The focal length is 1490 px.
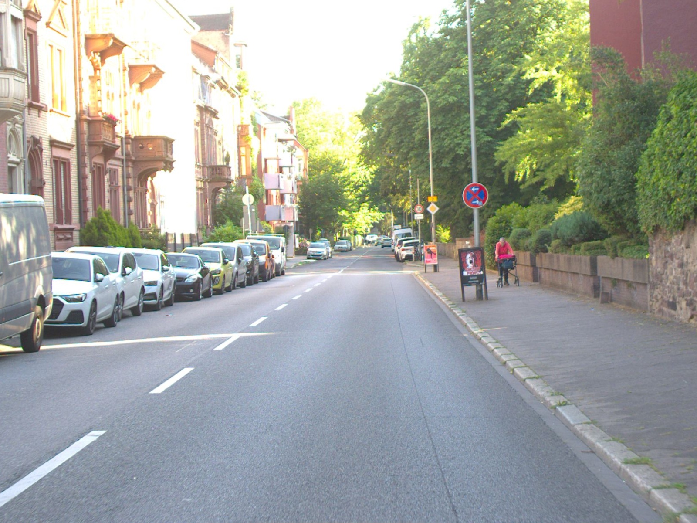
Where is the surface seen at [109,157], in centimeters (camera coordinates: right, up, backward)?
(-864, 374, -5371)

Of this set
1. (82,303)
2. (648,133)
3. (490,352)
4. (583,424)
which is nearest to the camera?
(583,424)

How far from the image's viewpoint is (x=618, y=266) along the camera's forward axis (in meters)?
29.7

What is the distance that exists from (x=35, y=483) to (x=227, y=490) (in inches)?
50.1

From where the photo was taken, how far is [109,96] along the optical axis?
55.6m

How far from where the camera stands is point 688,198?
21.8 m

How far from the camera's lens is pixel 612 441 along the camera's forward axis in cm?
1097

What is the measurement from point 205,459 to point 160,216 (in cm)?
5536

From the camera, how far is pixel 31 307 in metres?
20.9

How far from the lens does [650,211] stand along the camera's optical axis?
26.9 m

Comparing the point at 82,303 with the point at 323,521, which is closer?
the point at 323,521

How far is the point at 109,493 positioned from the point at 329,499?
1.40m

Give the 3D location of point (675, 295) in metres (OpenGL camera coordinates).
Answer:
(5.18, -0.54, -23.75)

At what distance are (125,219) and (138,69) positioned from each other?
40.4ft

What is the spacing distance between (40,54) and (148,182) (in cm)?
1748

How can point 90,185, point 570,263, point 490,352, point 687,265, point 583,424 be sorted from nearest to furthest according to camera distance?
1. point 583,424
2. point 490,352
3. point 687,265
4. point 570,263
5. point 90,185

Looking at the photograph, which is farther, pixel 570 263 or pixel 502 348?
pixel 570 263

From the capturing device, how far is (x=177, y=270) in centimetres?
3737

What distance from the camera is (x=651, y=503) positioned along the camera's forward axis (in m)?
8.74

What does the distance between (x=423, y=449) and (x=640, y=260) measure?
16859 mm

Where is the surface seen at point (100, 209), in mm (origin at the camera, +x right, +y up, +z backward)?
(-8717, 1811, -52344)

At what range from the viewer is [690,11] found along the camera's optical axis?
3296cm

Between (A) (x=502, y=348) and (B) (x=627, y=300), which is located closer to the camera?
(A) (x=502, y=348)
